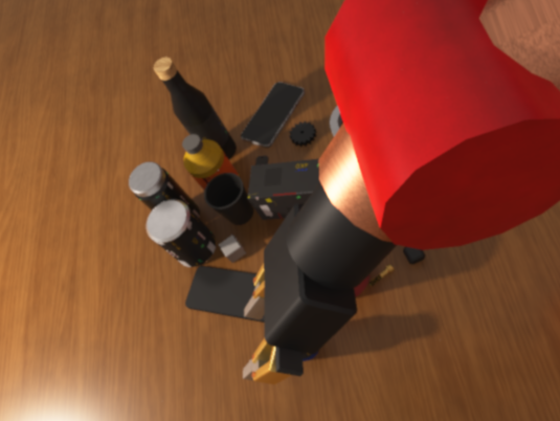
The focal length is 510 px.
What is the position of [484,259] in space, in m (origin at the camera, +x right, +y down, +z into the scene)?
(0.295, 0.070, 0.730)

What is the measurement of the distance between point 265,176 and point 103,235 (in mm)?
350

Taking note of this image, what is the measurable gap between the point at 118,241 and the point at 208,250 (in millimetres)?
198

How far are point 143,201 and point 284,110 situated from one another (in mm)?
320

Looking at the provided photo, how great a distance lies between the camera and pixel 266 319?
1.237 ft

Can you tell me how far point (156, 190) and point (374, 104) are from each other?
597 millimetres

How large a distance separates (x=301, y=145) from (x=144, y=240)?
33.0cm

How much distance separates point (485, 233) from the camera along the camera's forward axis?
0.937 feet

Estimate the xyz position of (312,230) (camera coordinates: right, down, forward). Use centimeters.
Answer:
(2.1, 1.3, 32.6)

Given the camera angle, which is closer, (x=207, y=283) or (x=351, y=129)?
(x=351, y=129)

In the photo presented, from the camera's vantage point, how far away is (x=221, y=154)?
84.3 centimetres

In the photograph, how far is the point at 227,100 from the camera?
3.376 ft

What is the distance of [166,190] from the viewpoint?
0.808m

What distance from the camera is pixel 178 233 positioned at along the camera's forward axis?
77.5cm

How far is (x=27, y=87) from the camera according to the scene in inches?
48.88

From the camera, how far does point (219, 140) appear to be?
0.908 meters

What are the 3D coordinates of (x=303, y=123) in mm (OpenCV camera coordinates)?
(42, -159, 930)

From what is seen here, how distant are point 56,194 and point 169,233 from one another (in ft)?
1.296

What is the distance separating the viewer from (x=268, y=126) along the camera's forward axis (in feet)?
3.133
